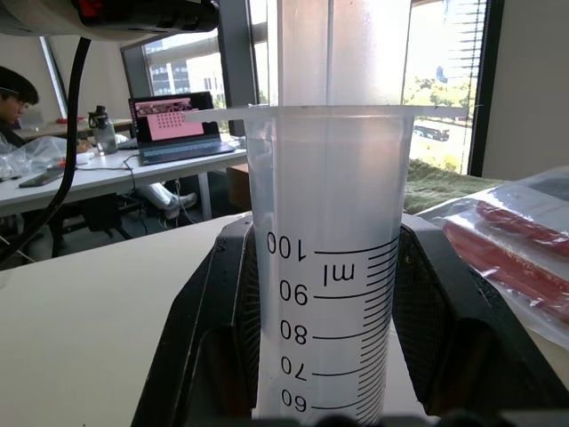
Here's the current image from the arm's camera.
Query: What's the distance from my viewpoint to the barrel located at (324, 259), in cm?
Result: Depth: 7.2 centimeters.
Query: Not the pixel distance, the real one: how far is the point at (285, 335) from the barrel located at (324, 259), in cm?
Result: Somewhere around 2.3 centimeters.
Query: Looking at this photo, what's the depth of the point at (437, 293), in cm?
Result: It's about 6.3 centimeters away.
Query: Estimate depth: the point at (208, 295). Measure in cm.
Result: I'd say 6.5 centimeters.
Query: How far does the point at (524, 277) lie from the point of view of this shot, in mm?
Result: Looks like 293 millimeters.
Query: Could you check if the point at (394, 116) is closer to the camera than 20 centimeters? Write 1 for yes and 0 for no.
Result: 1
